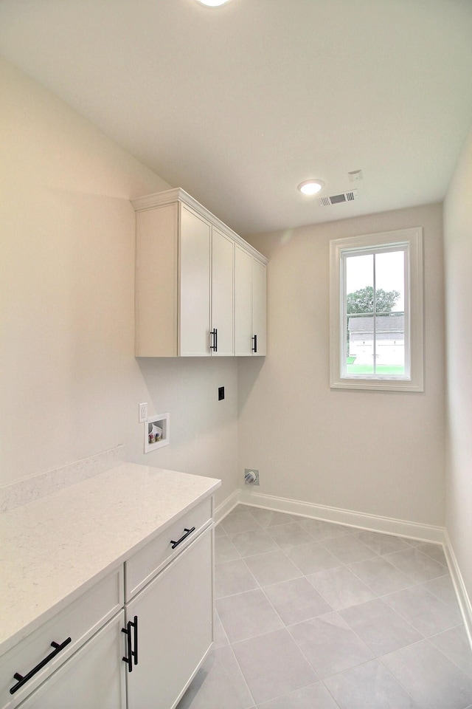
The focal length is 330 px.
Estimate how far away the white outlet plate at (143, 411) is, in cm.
202.9
